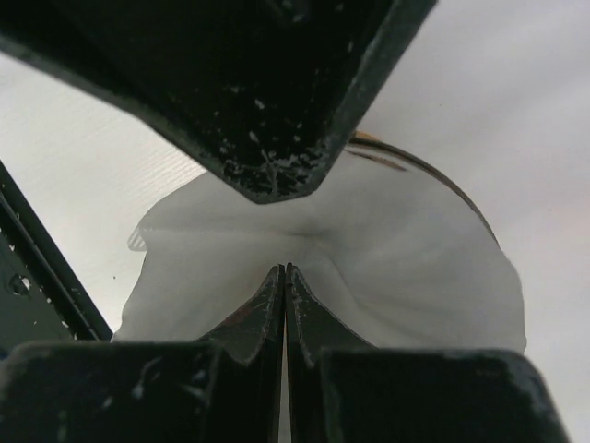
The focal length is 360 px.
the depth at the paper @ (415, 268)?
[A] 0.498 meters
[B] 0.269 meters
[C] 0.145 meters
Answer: B
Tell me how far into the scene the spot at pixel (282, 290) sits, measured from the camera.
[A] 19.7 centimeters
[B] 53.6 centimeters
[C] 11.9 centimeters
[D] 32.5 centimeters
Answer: C
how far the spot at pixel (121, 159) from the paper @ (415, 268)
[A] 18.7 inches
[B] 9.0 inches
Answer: B
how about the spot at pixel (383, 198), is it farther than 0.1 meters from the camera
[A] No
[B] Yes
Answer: B
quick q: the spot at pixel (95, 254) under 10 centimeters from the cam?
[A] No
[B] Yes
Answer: A
